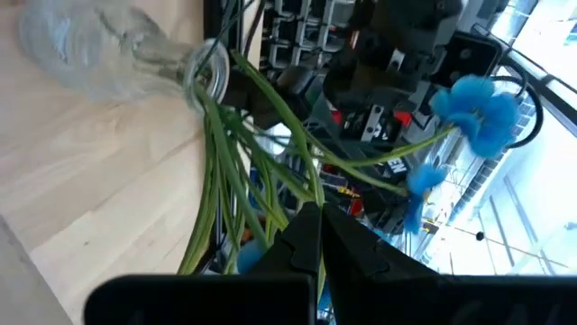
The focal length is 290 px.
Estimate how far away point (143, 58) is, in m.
0.198
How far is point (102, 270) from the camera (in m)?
0.348
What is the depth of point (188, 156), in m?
0.456
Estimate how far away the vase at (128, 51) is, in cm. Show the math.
Actual span ~ 14.6 cm
Opposite edges: (21, 40), (228, 63)
Span in pixels = sqrt((228 - 21)**2 + (63 - 40)**2) = 208 px
Depth = focal length * actual span / span in pixels = 290 * 14.6 / 208 = 20.4 cm
